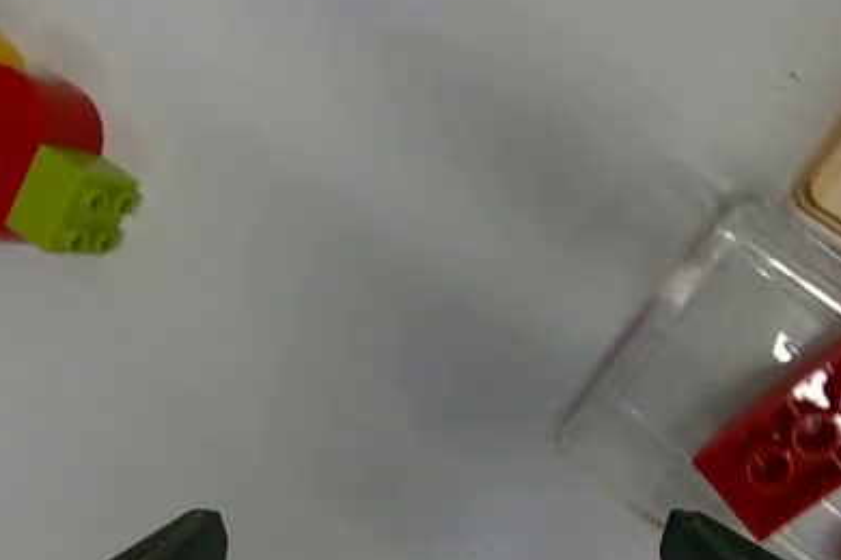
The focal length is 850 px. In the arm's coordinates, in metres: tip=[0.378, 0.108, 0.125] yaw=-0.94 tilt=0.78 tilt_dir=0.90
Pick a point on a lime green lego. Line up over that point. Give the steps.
Lime green lego: pixel (76, 197)
Going straight down, the gripper lands at: (554, 426)
Offset right in the picture: about -0.157 m
Offset up in the picture: about 0.078 m
Picture right, in the arm's axes = (cos(yaw), sin(yaw)) = (cos(-0.94), sin(-0.94)) = (0.590, -0.808)
Picture up, in the arm's axes = (-sin(yaw), cos(yaw)) = (0.808, 0.590)
Move = offset right * picture right + offset up * picture up = -0.157 * (0.590, -0.808) + 0.078 * (0.808, 0.590) = (-0.030, 0.173) m
New position = tip + move = (0.378, 0.108) + (-0.030, 0.173) = (0.348, 0.281) m
Distance to move = sqrt((-0.030)^2 + 0.173^2) = 0.176 m
Lined up to begin with (within 0.02 m)? 0.176 >= 0.02, so no
